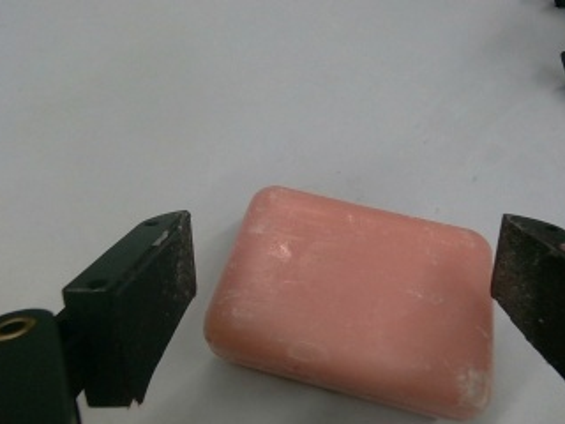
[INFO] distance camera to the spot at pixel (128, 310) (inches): 3
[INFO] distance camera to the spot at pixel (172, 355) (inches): 5
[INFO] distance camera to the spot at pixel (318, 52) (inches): 8
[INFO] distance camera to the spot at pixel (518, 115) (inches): 7
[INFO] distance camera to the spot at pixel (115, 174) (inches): 6
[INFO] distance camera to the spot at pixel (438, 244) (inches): 4
